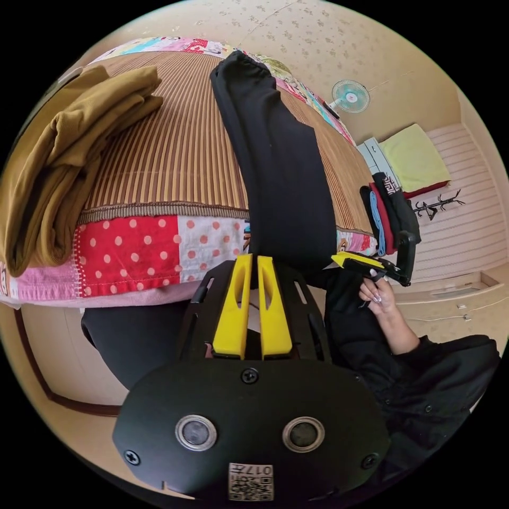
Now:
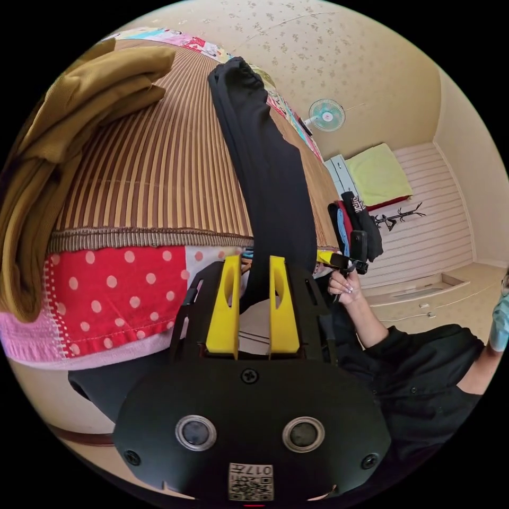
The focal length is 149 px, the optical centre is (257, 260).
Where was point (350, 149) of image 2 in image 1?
[382, 131]
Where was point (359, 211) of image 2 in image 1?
[392, 193]
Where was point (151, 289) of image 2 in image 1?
[148, 248]
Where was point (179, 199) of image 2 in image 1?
[175, 180]
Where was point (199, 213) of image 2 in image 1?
[192, 189]
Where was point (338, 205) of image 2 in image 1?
[370, 188]
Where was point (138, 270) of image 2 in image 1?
[138, 233]
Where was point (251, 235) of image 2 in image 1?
[247, 208]
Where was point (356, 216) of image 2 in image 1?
[389, 198]
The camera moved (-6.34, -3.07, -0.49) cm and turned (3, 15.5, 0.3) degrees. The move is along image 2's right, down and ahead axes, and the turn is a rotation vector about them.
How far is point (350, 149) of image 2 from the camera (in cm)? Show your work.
In image 1: (382, 131)
Lens distortion: too large to triangulate
Depth by eye: about 188.0 cm
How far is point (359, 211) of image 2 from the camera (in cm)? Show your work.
In image 1: (392, 193)
Lens distortion: too large to triangulate
Depth by eye: about 67.7 cm
